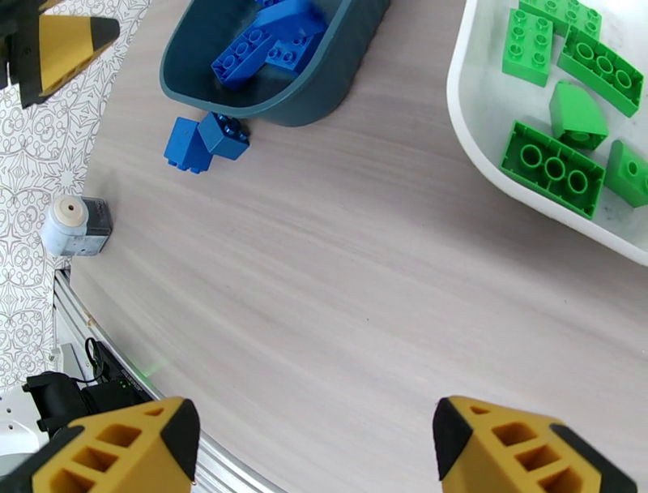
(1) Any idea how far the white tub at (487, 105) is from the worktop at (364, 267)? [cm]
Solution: 13.5
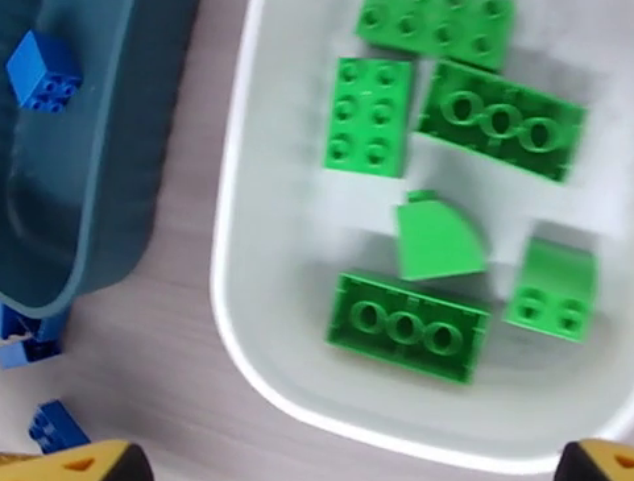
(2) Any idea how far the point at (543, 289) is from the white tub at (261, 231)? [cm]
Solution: 11.0
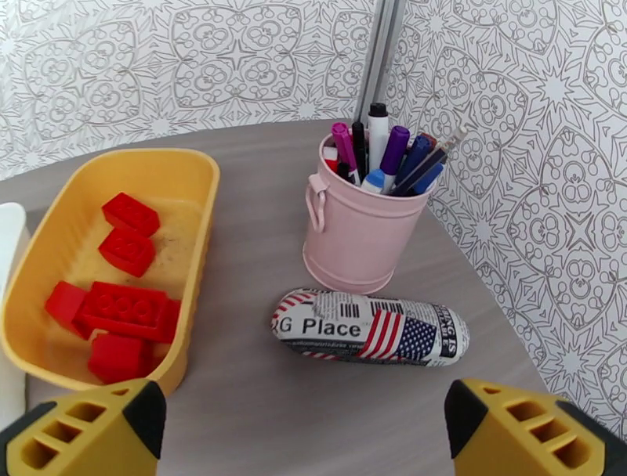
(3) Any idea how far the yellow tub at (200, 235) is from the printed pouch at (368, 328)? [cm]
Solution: 13.7
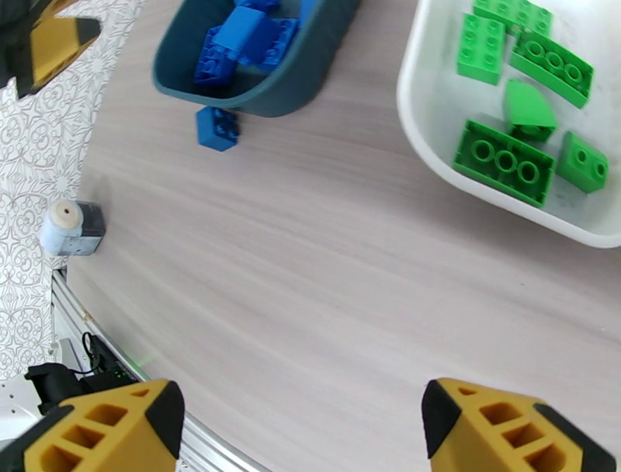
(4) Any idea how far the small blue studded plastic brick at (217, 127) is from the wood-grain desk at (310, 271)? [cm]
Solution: 13.7
